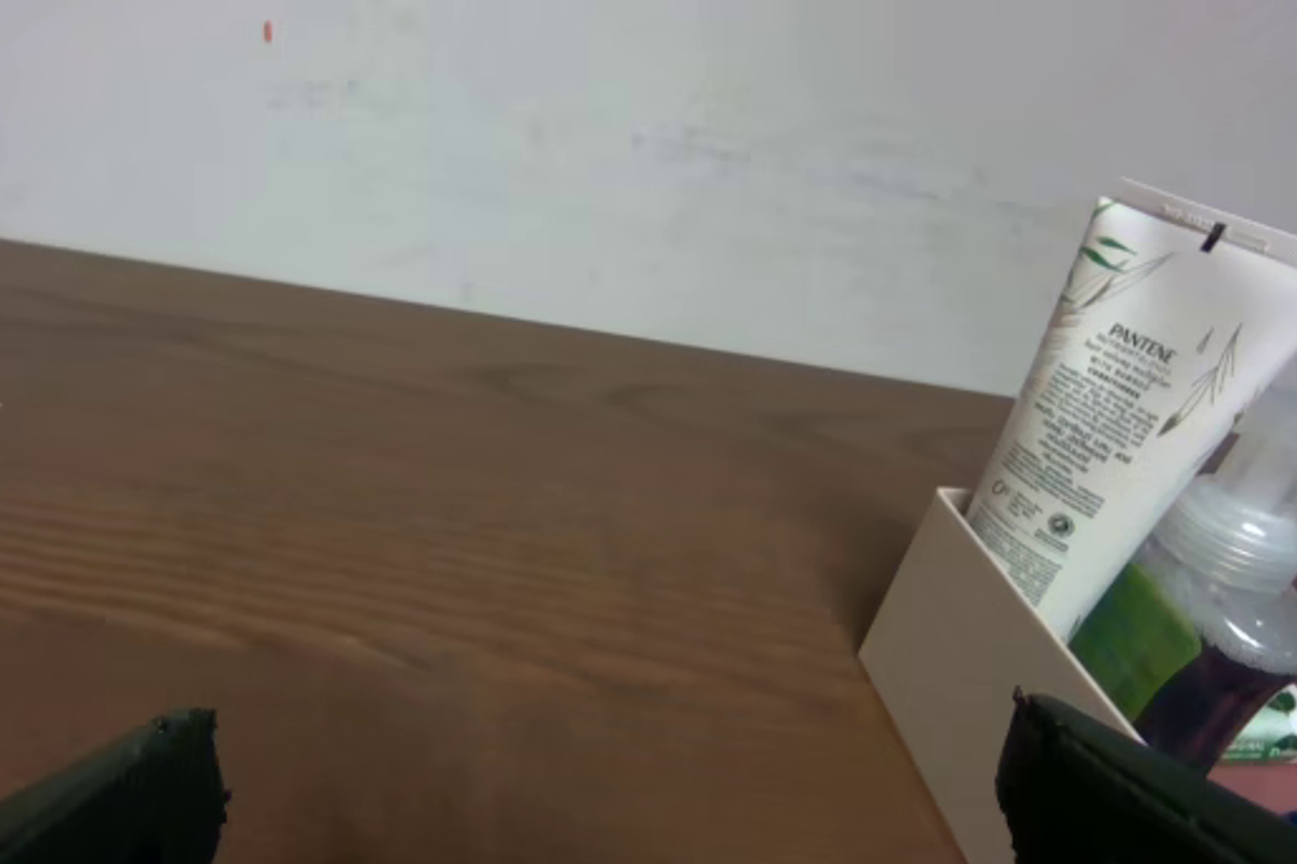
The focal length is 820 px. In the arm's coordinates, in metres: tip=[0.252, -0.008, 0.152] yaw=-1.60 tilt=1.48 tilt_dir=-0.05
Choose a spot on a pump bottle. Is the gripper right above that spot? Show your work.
Pump bottle: pixel (1245, 542)
Spot straight below the gripper: below the picture
Offset right in the picture ~ 0.219 m
Offset up in the picture ~ 0.140 m
Picture right, in the arm's axes = (cos(yaw), sin(yaw)) = (cos(-1.60), sin(-1.60)) = (-0.029, -1.000)
Picture up, in the arm's axes = (-sin(yaw), cos(yaw)) = (1.000, -0.029)
Move = offset right * picture right + offset up * picture up = 0.219 * (-0.029, -1.000) + 0.140 * (1.000, -0.029) = (0.134, -0.223) m
New position = tip + move = (0.252, -0.008) + (0.134, -0.223) = (0.386, -0.231) m
Distance to move = sqrt(0.134**2 + (-0.223)**2) = 0.260 m
Lined up (within 0.02 m)? 0.260 >= 0.02, so no
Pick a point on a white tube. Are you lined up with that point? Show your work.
White tube: pixel (1119, 379)
Spot straight below the gripper: below the picture
Offset right in the picture ~ 0.170 m
Offset up in the picture ~ 0.166 m
Picture right, in the arm's axes = (cos(yaw), sin(yaw)) = (cos(-1.60), sin(-1.60)) = (-0.029, -1.000)
Picture up, in the arm's axes = (-sin(yaw), cos(yaw)) = (1.000, -0.029)
Move = offset right * picture right + offset up * picture up = 0.170 * (-0.029, -1.000) + 0.166 * (1.000, -0.029) = (0.161, -0.175) m
New position = tip + move = (0.252, -0.008) + (0.161, -0.175) = (0.413, -0.183) m
Distance to move = sqrt(0.161**2 + (-0.175)**2) = 0.238 m
Lined up (within 0.02 m)? 0.238 >= 0.02, so no
